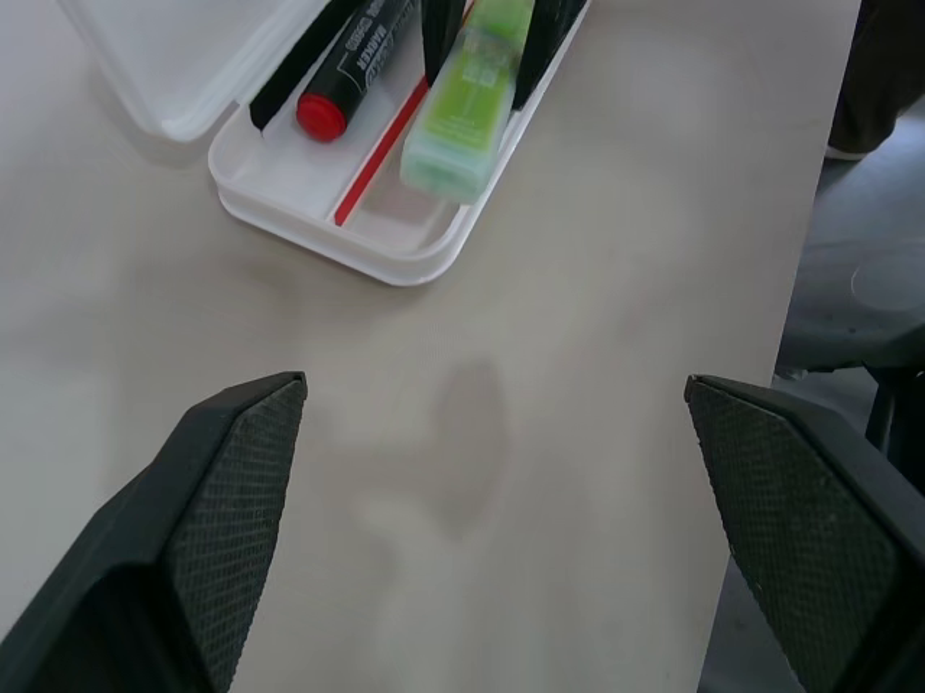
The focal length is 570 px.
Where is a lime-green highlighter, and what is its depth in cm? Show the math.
Location: (454, 137)
Edge pixels: (436, 81), (511, 107)
Apparent span = √((511 − 436)² + (107 − 81)²) = 79 px
Actual span ≈ 2.4 cm
Depth = focal length × actual span ÷ apparent span = 570 × 2.4 ÷ 79 = 17.3 cm
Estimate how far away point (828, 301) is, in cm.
38.5
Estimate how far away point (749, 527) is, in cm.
8.2
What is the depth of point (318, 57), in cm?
22.4
